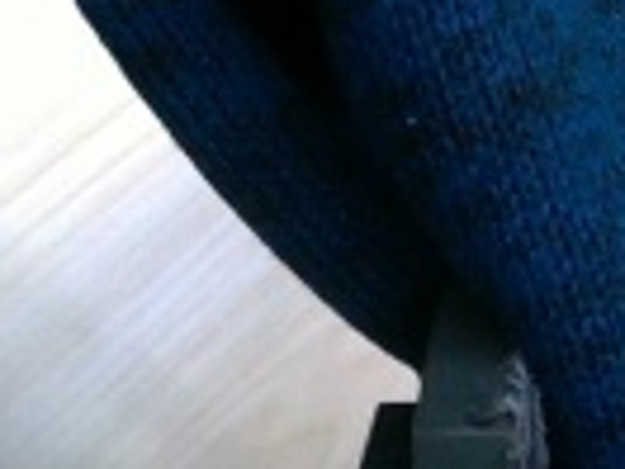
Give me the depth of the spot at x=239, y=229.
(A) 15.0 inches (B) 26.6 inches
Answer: (A)
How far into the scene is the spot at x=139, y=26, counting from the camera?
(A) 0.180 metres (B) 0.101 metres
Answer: (B)
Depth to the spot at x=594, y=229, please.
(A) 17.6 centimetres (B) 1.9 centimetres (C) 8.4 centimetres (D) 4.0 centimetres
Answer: (C)
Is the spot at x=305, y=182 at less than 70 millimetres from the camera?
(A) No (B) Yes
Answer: (A)
